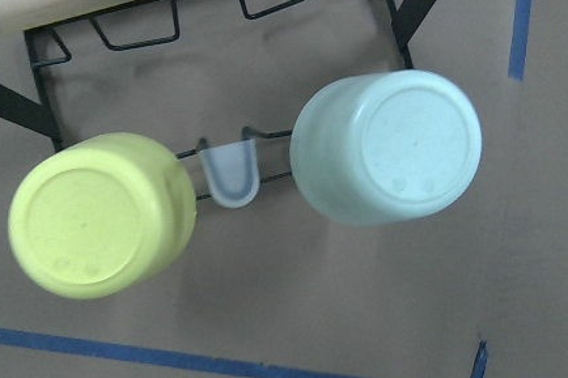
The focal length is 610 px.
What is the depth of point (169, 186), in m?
0.261
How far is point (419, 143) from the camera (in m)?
0.238
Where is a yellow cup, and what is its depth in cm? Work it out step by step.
Pixel: (104, 213)
Edge pixels: (68, 149), (134, 282)
Size in pixels = √((134 − 68)² + (282 − 149)²) = 148 px
Physical size ≈ 5.6 cm
Depth = focal length × physical size / size in pixels = 610 × 5.6 / 148 = 23.1 cm
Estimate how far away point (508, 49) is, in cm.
39.6
